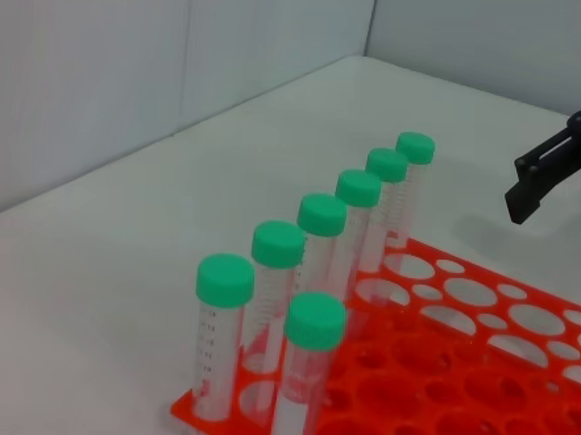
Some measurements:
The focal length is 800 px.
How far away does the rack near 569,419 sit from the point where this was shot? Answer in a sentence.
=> Seen from the camera, the rack near 569,419 lies at a depth of 13.9 in.
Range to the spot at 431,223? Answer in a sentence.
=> From the viewpoint of this photo, the spot at 431,223 is 23.9 in away.
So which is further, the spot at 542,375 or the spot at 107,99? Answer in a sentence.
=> Checking the spot at 542,375 against the spot at 107,99, the farther from the camera turns out to be the spot at 107,99.
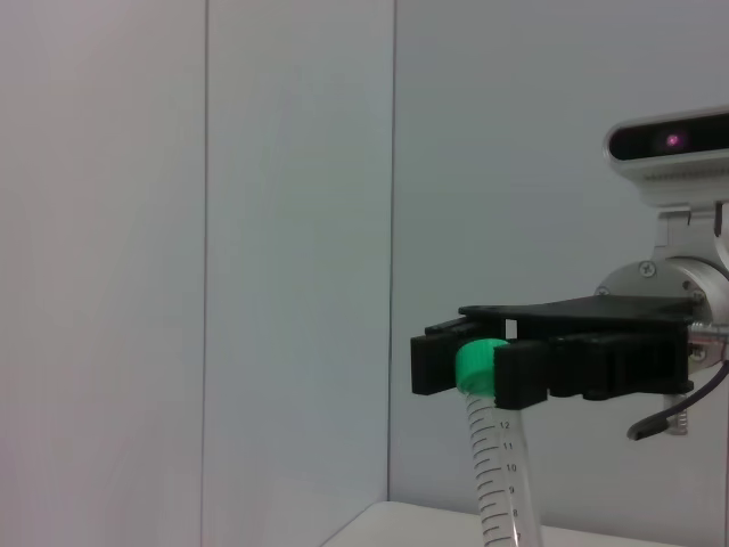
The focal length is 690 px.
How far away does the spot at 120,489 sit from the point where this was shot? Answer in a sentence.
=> Seen from the camera, the spot at 120,489 lies at a depth of 18.4 in.
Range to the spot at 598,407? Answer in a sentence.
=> From the viewpoint of this photo, the spot at 598,407 is 32.2 in away.
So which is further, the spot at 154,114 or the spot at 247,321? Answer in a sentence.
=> Checking the spot at 154,114 against the spot at 247,321, the farther from the camera turns out to be the spot at 247,321.
